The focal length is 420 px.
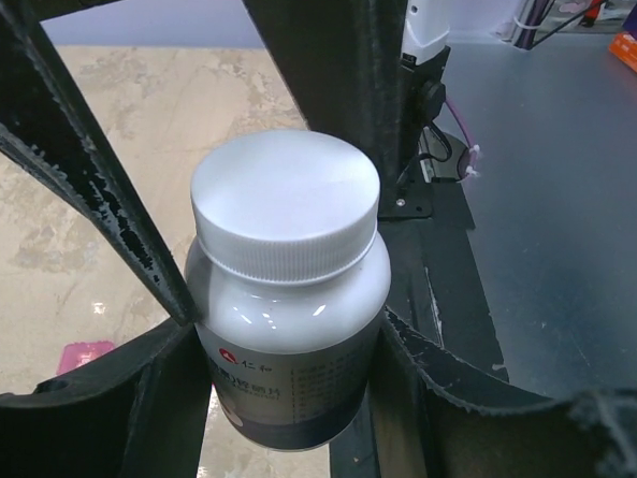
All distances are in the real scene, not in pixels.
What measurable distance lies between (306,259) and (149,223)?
2.9cm

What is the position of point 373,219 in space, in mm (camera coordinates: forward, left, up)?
(84, -11, 4)

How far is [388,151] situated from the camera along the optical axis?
0.098 metres

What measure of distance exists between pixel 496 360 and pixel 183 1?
2.085ft

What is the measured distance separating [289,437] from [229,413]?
1.9 cm

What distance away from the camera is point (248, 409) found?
0.109 meters

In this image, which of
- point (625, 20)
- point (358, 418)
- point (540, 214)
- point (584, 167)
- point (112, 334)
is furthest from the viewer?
point (625, 20)

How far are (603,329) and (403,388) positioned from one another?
38.1 cm

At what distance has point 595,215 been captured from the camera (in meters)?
0.456

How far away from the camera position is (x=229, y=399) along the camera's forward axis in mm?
112

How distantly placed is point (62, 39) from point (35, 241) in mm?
420

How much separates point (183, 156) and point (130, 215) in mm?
449

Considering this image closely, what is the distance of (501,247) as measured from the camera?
0.426m

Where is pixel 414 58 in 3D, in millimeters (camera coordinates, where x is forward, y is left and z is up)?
(350, -80, 151)

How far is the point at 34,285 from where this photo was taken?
15.02 inches

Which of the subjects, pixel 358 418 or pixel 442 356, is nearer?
pixel 442 356

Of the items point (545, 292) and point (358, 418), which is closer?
point (358, 418)

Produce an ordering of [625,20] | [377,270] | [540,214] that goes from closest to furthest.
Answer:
[377,270] < [540,214] < [625,20]

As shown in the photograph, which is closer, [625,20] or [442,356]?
[442,356]

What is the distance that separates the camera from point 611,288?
40.2 centimetres

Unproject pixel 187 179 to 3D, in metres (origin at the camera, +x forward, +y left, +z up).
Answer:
(0.468, 0.147, 0.066)

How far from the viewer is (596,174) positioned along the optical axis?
49.5cm

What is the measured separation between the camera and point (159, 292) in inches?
3.18
